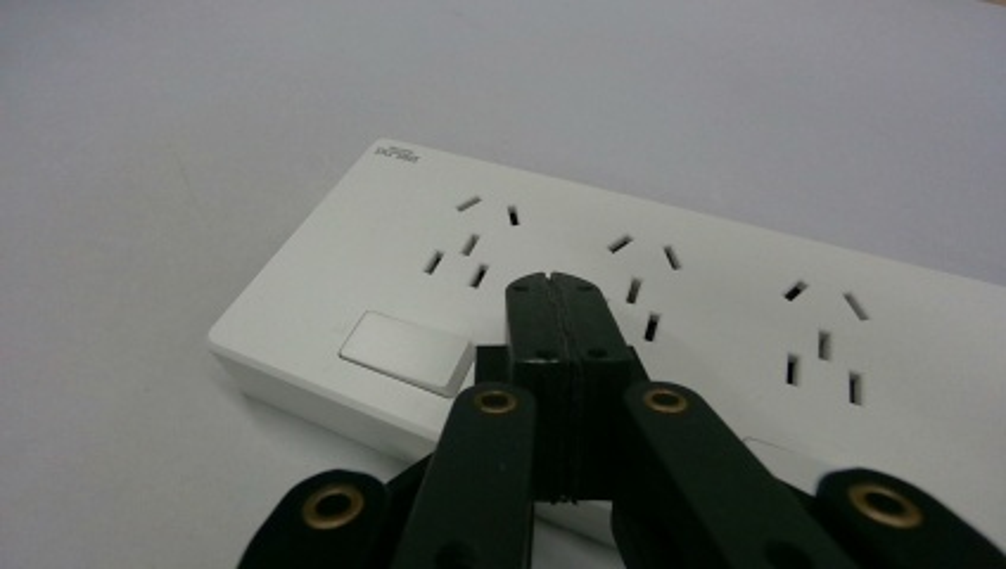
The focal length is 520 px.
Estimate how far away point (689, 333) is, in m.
0.119
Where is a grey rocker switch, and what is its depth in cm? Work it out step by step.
Position in the image: (402, 352)
Edge pixels: (398, 377), (417, 326)
Span in the image = √((417 - 398)² + (377 - 326)²) = 54 px
Real span ≈ 1.3 cm
Depth = focal length · real span / span in the image = 520 · 1.3 / 54 = 12.5 cm
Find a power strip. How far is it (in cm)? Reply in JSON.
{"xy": [734, 309], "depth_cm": 12.3}
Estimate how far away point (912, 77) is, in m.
0.227
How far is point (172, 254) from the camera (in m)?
0.170
